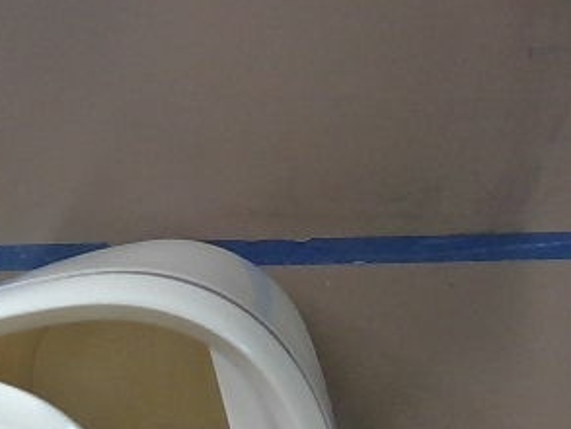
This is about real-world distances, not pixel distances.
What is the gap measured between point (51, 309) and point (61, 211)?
14.0 centimetres

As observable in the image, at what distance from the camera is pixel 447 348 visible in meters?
0.333

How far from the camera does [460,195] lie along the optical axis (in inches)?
12.90

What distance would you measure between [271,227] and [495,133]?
8.6 cm

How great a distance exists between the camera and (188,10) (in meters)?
0.324

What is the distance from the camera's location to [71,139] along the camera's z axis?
0.329 metres

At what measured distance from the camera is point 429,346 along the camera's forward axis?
0.333 meters

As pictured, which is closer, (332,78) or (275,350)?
(275,350)

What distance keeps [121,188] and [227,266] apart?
0.066 metres

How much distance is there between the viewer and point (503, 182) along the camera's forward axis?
12.87 inches

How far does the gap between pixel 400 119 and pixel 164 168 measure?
8.7 centimetres

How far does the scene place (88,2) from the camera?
32.4cm

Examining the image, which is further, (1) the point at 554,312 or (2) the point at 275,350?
(1) the point at 554,312

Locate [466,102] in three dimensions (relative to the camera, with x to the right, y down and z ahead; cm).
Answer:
(6.4, -3.9, 32.5)

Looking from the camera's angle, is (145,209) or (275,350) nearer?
(275,350)

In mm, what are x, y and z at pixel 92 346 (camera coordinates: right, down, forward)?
(-72, 49, 331)

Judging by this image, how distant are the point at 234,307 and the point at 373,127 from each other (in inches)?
5.42

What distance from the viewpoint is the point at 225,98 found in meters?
0.326

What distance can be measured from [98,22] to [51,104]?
3.4cm

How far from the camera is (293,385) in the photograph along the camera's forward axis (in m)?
0.203

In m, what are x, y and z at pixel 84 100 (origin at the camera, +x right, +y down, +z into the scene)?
(-0.073, -0.041, 0.327)
